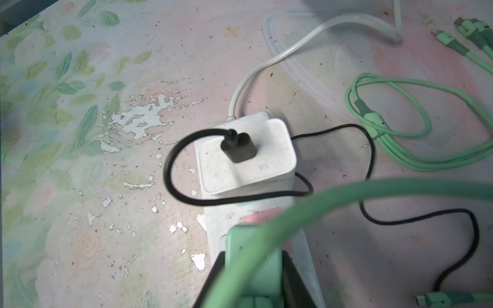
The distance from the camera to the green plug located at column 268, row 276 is 7.3 centimetres.
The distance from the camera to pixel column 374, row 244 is 15.0 centimetres.
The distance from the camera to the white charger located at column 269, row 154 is 9.5 centimetres.
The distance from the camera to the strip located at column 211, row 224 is 14.7 centimetres.
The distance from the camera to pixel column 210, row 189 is 9.6 centimetres.
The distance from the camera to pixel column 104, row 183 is 21.0 centimetres.
